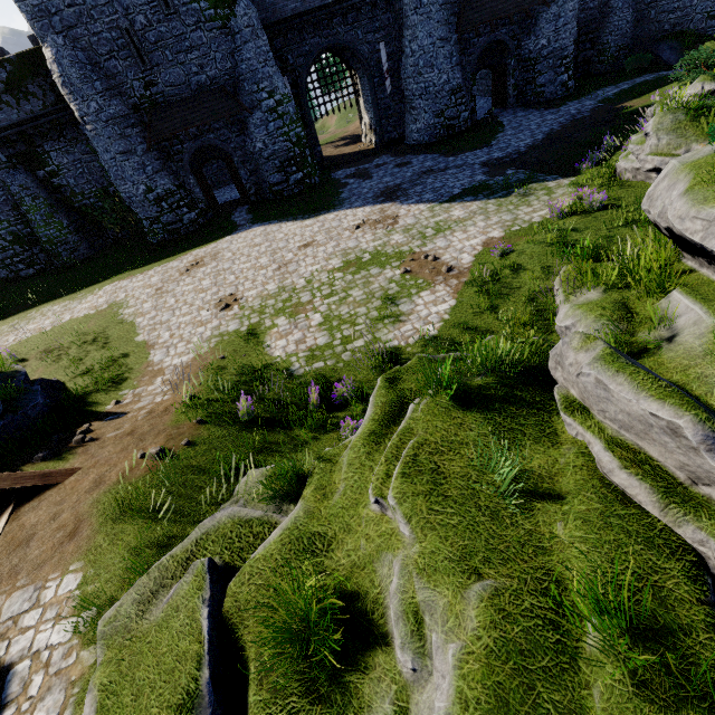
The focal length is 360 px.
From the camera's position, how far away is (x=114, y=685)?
3.79 m

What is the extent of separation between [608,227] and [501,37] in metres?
21.2

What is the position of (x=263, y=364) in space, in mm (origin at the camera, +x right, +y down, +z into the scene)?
(-2859, 220, 10828)

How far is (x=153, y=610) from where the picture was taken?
423 centimetres

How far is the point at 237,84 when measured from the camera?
67.7ft

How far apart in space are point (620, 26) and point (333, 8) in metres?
20.3

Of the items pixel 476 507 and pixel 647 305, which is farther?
pixel 647 305

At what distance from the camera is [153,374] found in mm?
11922

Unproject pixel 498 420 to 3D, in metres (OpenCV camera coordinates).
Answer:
(1.90, 0.85, 4.81)

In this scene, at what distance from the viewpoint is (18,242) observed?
80.1ft

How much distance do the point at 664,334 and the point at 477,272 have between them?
6.03 metres

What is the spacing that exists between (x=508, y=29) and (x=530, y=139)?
9453 millimetres

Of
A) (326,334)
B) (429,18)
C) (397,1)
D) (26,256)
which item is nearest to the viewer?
(326,334)

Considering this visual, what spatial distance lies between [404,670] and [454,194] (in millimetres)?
17198

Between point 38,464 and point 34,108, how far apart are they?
2400 cm

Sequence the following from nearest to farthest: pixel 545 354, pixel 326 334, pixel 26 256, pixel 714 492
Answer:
pixel 714 492 < pixel 545 354 < pixel 326 334 < pixel 26 256

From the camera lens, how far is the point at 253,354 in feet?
37.6

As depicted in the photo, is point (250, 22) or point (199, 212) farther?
point (199, 212)

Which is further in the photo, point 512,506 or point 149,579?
point 149,579

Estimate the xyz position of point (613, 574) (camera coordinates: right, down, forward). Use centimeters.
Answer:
(222, 188, 310)

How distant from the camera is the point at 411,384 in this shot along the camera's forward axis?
253 inches

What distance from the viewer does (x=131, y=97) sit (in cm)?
1961

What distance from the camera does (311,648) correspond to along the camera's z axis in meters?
3.40
